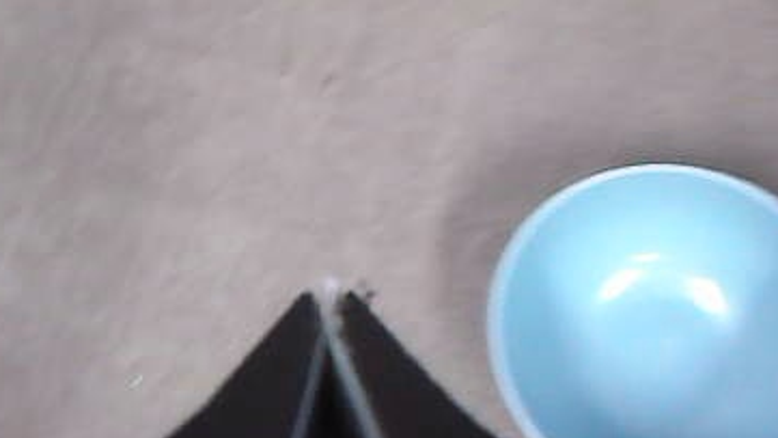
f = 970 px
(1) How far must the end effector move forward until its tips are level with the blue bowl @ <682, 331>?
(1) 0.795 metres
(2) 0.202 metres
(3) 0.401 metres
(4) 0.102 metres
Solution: 2
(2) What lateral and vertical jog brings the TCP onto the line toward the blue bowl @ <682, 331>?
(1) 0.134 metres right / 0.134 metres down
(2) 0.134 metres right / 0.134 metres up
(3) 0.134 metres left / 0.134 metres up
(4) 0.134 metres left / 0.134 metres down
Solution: 1
